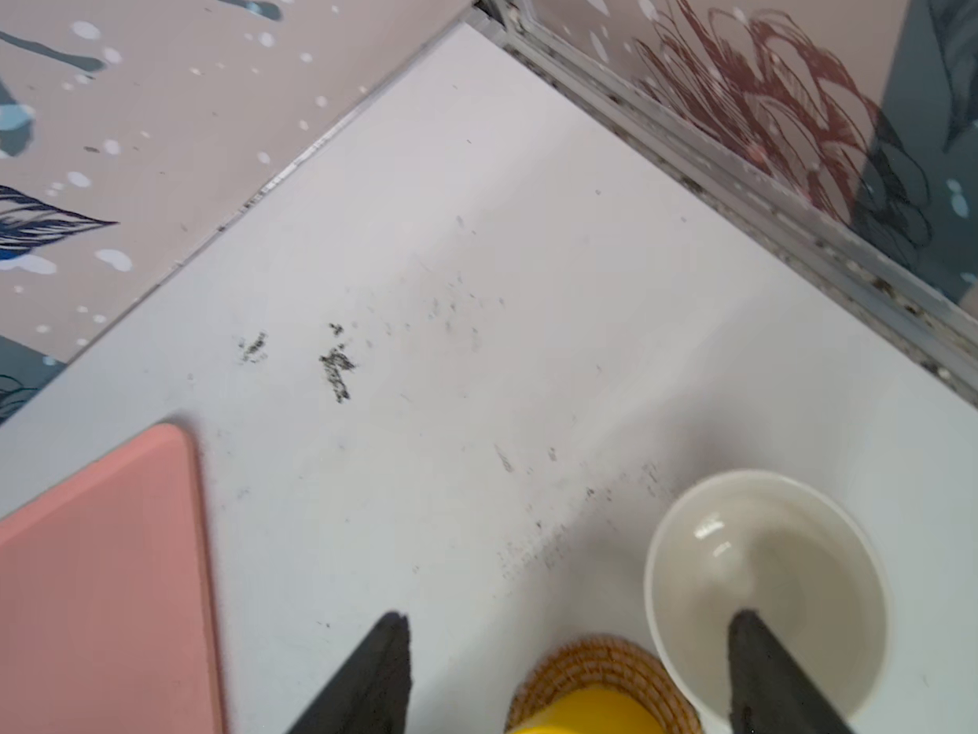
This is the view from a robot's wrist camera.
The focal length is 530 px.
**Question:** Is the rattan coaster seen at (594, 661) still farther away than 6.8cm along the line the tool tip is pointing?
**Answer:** Yes

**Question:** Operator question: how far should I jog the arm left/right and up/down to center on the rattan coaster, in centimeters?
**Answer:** Correction is 1.6cm right and 19.0cm down.

